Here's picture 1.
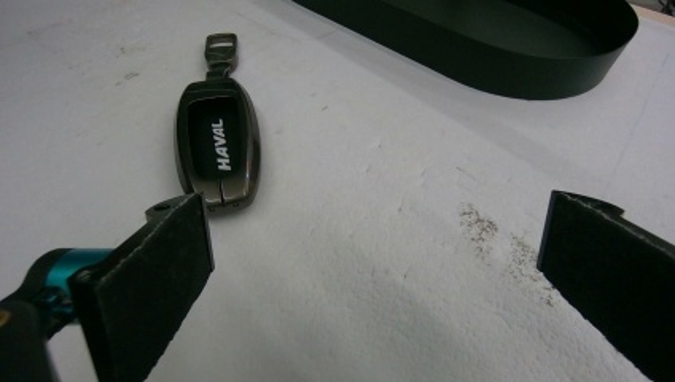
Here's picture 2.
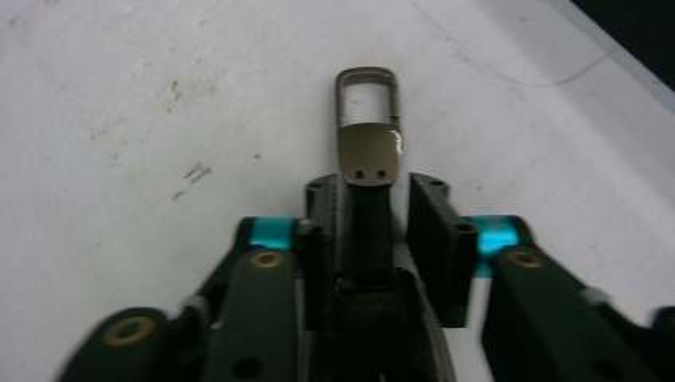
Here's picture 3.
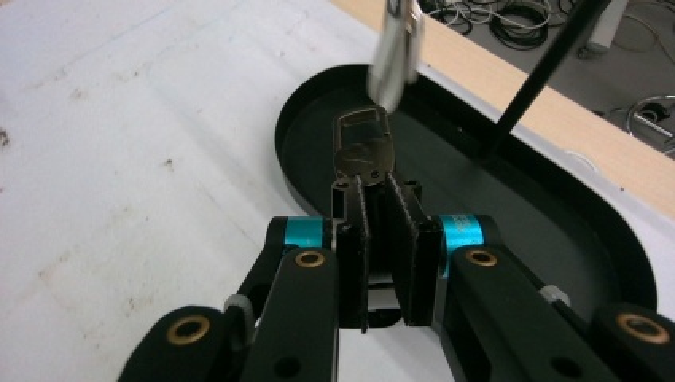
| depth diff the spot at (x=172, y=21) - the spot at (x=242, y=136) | 7 cm |
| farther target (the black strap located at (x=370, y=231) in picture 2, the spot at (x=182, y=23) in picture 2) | The spot at (x=182, y=23) in picture 2 |
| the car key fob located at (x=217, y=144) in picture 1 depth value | 17 cm |
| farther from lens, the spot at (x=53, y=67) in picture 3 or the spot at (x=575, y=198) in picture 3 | The spot at (x=53, y=67) in picture 3 |
